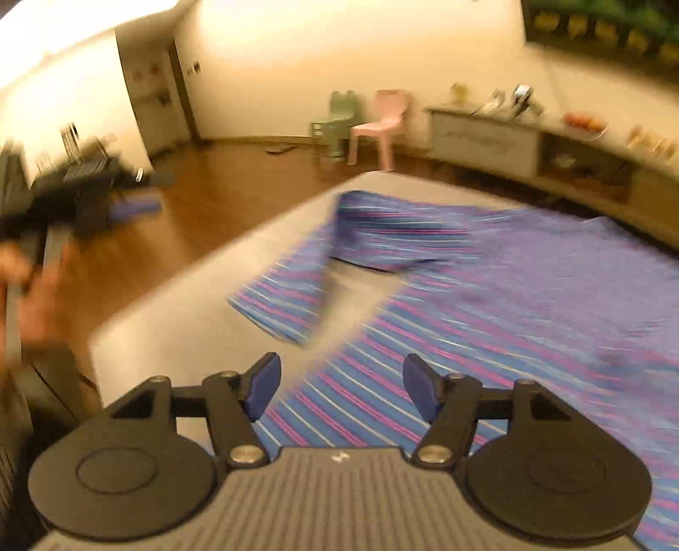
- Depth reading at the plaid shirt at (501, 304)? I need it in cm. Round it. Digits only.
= 28
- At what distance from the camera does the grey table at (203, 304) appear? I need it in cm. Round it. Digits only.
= 35
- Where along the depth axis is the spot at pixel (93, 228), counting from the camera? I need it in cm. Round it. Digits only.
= 21
